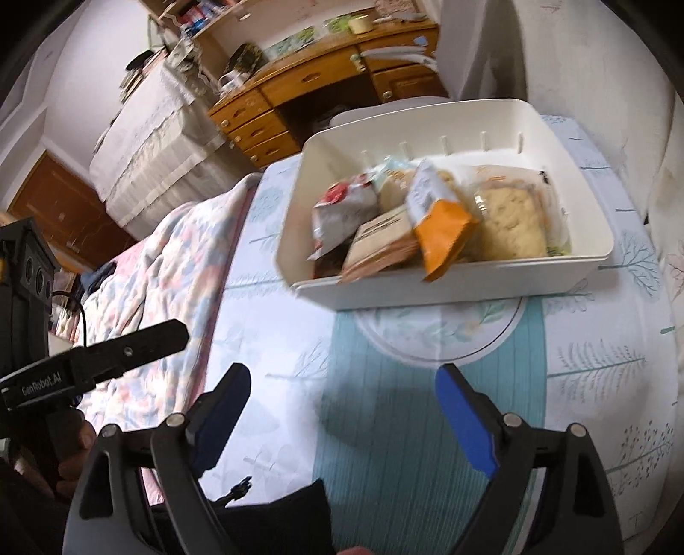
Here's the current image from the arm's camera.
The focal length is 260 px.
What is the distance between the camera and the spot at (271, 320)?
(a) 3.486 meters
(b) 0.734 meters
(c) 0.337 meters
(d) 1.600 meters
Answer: (c)
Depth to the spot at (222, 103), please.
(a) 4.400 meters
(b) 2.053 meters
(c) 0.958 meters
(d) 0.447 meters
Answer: (c)
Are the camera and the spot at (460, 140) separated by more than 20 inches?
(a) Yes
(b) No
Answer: (b)
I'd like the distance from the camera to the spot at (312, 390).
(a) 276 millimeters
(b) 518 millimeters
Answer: (a)
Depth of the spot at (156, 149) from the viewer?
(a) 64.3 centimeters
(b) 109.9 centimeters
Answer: (b)
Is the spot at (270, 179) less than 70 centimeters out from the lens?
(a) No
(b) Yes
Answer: (b)
